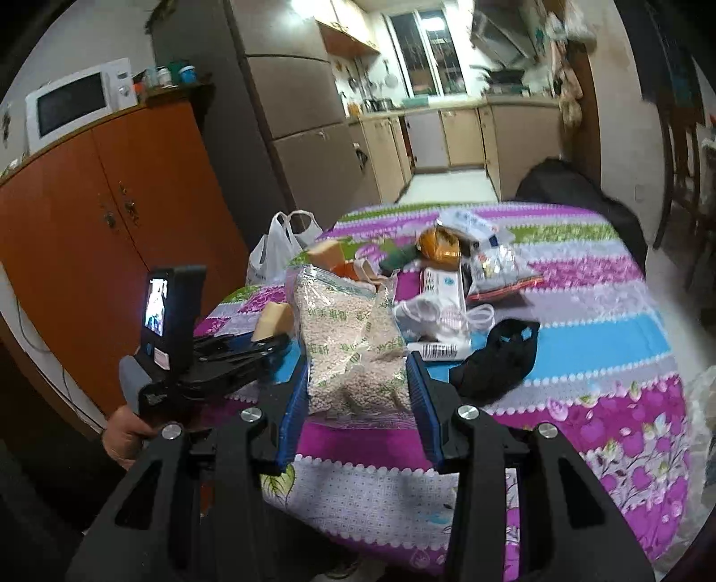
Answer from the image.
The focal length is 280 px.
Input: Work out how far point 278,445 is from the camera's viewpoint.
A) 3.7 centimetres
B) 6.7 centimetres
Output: B
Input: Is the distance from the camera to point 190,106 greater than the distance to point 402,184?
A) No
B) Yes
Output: A
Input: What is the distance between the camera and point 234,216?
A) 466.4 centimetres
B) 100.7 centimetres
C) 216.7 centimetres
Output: B
